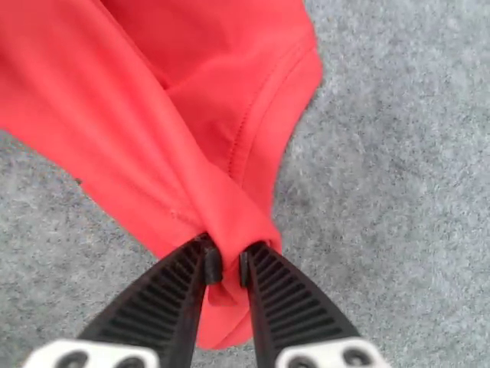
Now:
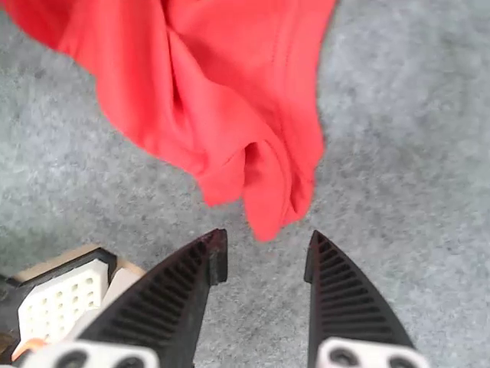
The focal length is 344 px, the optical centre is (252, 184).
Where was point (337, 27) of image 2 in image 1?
[297, 138]
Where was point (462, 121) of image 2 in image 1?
[408, 244]
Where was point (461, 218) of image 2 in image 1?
[402, 341]
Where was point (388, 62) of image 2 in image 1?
[344, 179]
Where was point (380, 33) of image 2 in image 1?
[338, 150]
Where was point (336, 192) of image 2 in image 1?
hidden
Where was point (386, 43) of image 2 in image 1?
[343, 160]
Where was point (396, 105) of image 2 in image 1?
[349, 222]
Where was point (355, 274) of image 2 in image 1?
on the gripper
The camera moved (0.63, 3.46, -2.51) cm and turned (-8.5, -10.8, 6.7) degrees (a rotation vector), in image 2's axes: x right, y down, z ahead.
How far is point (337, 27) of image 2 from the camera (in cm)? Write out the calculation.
Same point in image 1: (297, 138)
Lens distortion: small
With the camera's turn undone = (297, 138) rotated by (8.5, 10.8, -6.7) degrees = (359, 72)
Parallax in y = 72 - 27 = 45 px
Pixels from centre = 72 - 184 = -112 px
Depth = (focal length * move down - pixels from centre * move ahead) / parallax = (344 * 3.46 - (-112) * (-2.51)) / 45 = (1190.24 - 281.12) / 45 = 909.12 / 45 = 20.2 cm
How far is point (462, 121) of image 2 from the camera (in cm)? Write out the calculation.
Same point in image 1: (408, 244)
Lens distortion: small
With the camera's turn undone = (408, 244) rotated by (8.5, 10.8, -6.7) degrees = (496, 172)
Parallax in y = 172 - 121 = 51 px
Pixels from centre = 172 - 184 = -12 px
Depth = (focal length * move down - pixels from centre * move ahead) / parallax = (344 * 3.46 - (-12) * (-2.51)) / 51 = (1190.24 - 30.12) / 51 = 1160.12 / 51 = 22.7 cm
